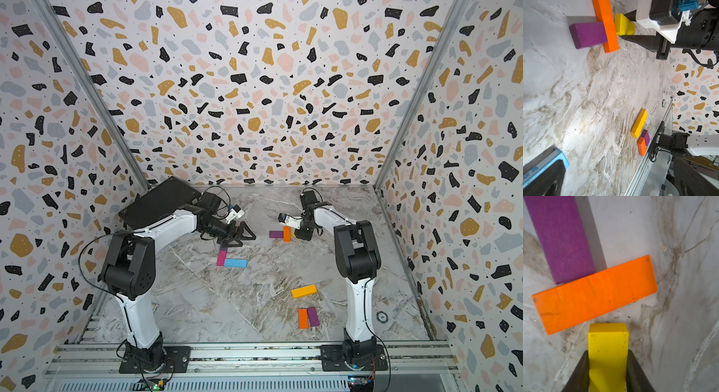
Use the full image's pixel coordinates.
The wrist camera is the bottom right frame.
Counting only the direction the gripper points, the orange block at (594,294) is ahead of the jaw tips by 0.3 inches.
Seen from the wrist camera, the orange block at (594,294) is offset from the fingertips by 0.4 inches left.
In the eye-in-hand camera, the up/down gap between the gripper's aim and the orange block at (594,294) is 2.0 inches up.
